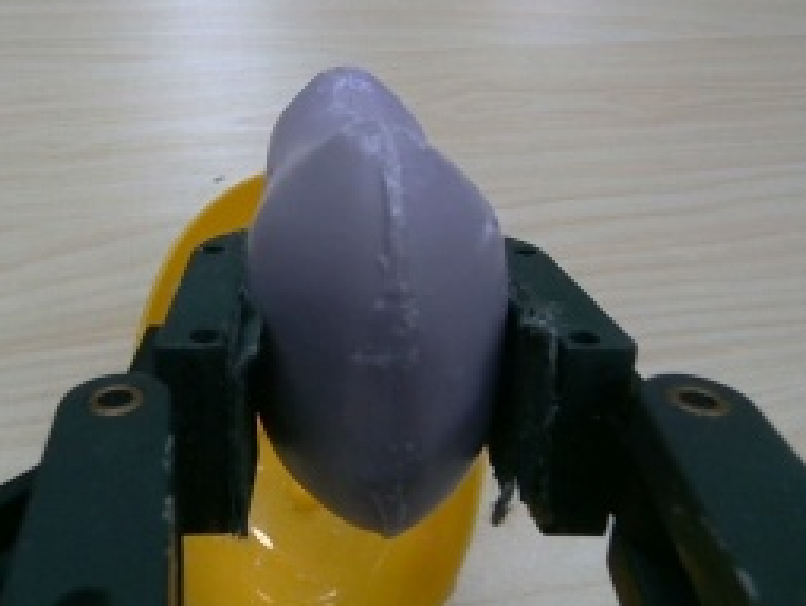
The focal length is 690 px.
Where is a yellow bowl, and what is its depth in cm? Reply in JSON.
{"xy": [315, 566], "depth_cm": 16.2}
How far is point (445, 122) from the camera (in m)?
0.310
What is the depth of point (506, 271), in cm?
8.5
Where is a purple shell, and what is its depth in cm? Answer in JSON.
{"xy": [376, 242], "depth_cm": 7.4}
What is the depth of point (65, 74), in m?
0.325
